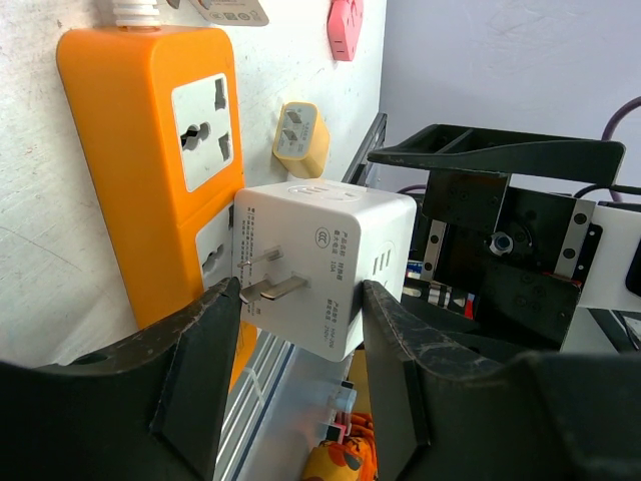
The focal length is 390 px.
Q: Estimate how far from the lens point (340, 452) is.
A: Approximately 60.0cm
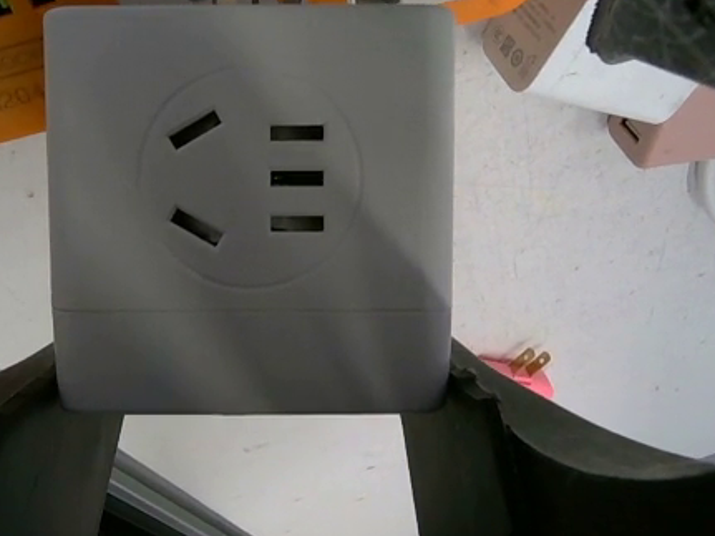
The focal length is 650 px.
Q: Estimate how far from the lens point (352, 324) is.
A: Approximately 9.5cm
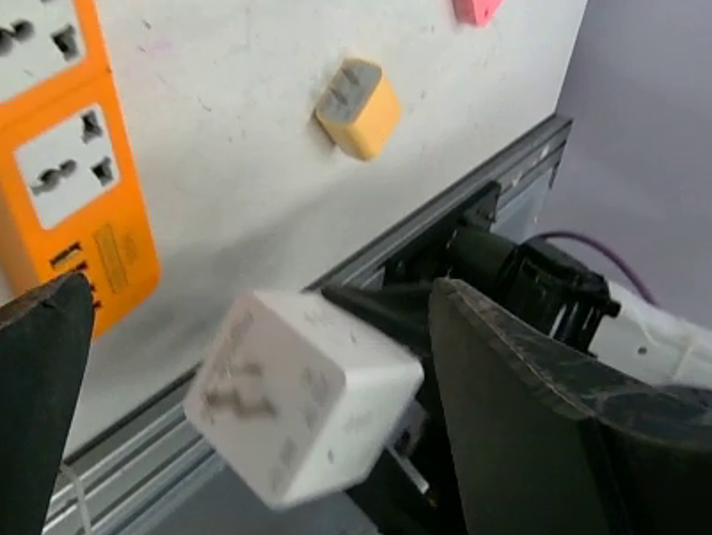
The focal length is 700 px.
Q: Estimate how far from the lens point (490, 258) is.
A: Approximately 61.1cm
